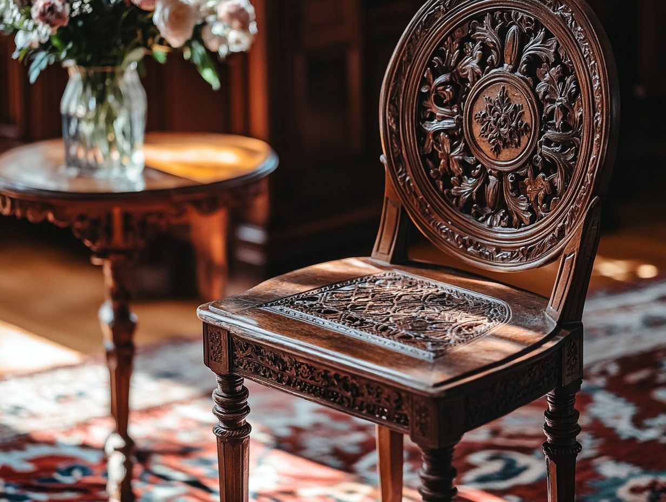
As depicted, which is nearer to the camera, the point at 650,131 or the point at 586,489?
the point at 586,489

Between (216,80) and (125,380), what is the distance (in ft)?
2.36

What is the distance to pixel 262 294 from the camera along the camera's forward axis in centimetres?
178

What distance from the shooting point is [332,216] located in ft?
13.2

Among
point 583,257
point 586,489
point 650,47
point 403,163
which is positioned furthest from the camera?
point 650,47

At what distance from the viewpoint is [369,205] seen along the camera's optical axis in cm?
421

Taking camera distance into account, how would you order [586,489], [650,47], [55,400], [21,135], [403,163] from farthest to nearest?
[650,47] → [21,135] → [55,400] → [586,489] → [403,163]

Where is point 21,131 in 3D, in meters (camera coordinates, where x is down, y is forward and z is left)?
(-0.52, 4.20, 1.34)

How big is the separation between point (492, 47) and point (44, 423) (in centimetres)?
161

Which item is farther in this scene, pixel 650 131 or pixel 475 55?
pixel 650 131

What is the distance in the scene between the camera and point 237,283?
12.2 ft

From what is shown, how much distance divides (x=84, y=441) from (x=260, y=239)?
131 centimetres

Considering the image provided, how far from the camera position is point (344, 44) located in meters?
3.93

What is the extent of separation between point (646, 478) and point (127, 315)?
1.27 m

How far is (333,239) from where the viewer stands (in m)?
3.96

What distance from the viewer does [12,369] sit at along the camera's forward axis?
3.03m

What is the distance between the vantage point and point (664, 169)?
5.50 meters

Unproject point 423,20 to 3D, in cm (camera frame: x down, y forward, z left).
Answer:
(-43, 184, -17)

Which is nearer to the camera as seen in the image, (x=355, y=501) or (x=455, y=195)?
(x=455, y=195)

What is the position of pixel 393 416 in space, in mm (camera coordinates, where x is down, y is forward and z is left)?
(251, 1479, -92)

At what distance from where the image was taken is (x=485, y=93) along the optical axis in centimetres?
176

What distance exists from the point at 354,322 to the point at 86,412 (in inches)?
52.0

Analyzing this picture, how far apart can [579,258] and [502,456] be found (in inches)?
37.7
